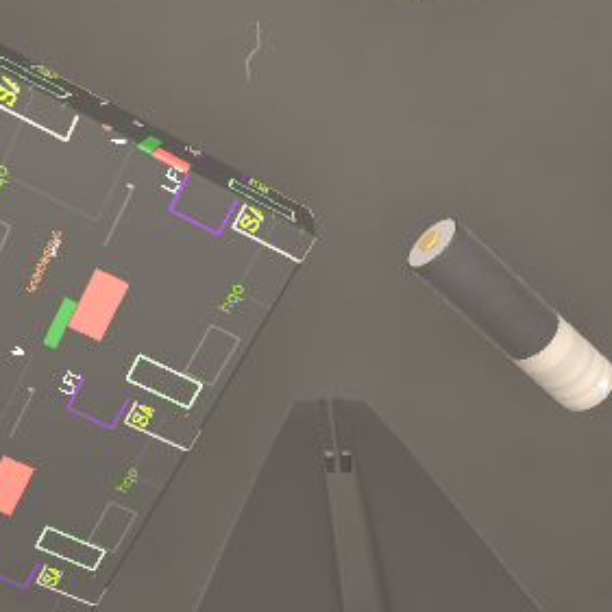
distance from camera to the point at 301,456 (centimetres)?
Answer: 10.2 centimetres
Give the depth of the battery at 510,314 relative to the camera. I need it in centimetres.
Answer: 16.5 centimetres
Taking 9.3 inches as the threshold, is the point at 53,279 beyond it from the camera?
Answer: no
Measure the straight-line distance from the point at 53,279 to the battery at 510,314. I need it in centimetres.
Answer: 11.7 centimetres
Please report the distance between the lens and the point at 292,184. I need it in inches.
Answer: 6.5 inches
